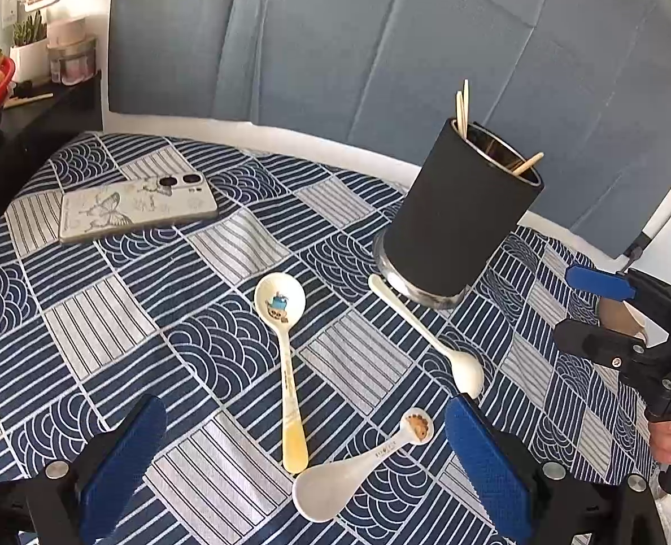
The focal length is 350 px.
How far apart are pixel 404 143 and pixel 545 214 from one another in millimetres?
353

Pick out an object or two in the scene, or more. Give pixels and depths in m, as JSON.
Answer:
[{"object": "counter", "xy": [91, 322], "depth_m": 0.217}, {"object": "black holder", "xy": [458, 214], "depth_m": 0.284}]

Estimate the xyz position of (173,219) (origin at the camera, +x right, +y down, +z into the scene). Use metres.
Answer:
(-0.153, -0.053, 0.306)

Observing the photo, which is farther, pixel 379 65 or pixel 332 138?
pixel 332 138

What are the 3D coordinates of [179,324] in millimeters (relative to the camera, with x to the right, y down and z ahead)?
(-118, 39, 244)

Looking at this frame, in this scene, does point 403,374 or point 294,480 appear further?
point 403,374

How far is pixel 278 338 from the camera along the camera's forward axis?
0.838ft

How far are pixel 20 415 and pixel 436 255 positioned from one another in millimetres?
368

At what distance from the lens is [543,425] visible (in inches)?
11.59

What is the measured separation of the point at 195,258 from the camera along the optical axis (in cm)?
29.1

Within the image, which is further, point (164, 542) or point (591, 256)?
point (591, 256)

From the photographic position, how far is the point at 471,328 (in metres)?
0.349

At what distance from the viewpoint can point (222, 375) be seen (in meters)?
0.230

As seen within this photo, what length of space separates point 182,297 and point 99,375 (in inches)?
3.66

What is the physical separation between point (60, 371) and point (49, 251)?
0.415 ft

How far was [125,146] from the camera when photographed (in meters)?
0.358

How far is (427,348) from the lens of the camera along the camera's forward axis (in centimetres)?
31.2

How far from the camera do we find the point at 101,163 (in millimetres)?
334
